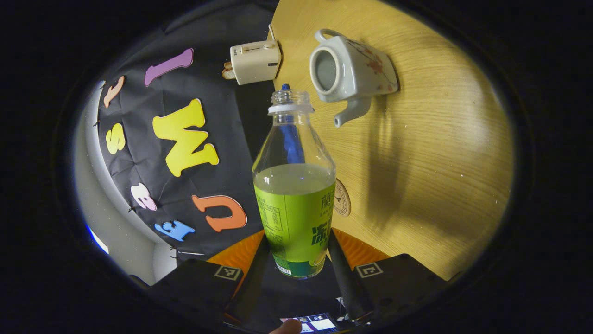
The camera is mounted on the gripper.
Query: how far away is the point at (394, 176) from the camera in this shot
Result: Looks like 14.6 cm.
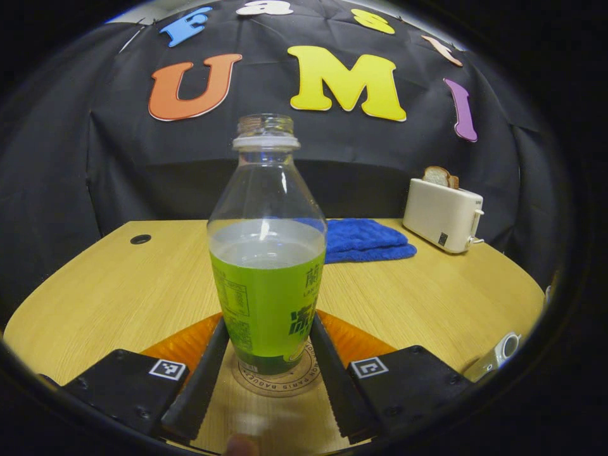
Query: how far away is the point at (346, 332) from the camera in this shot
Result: Looks like 10.8 cm.
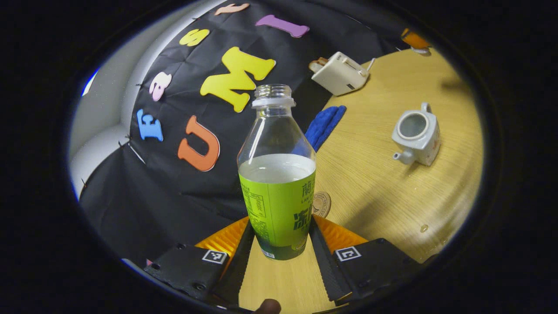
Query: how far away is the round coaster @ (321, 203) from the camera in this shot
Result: Looks like 24.7 cm.
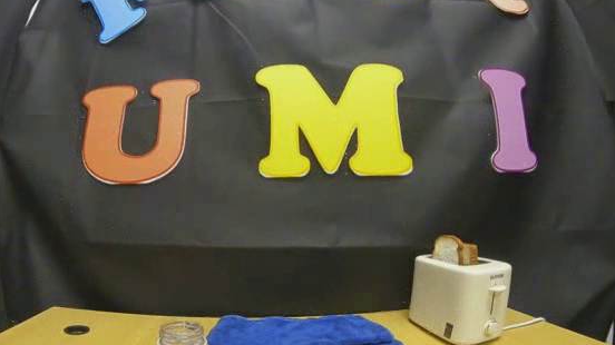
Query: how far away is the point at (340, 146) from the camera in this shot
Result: Looks like 72.5 cm.
